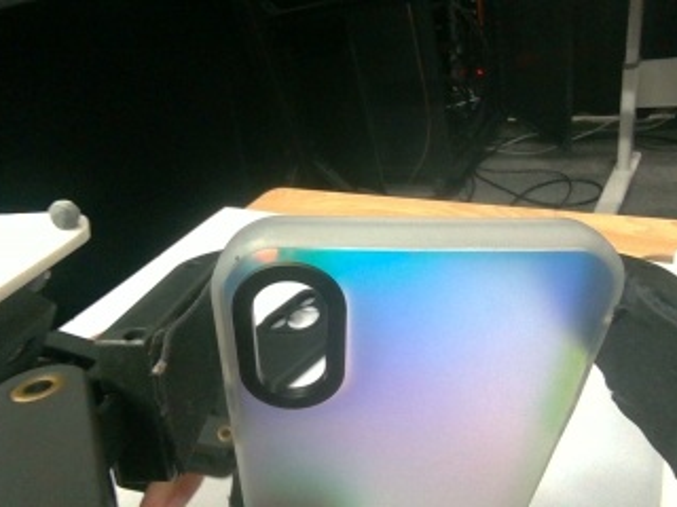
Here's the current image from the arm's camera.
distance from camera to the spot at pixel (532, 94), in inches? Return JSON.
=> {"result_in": 68.4}
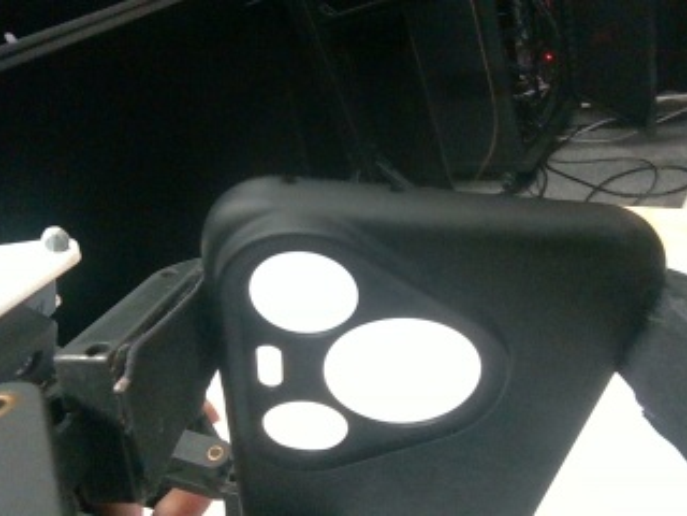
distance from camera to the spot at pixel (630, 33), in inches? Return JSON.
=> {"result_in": 55.7}
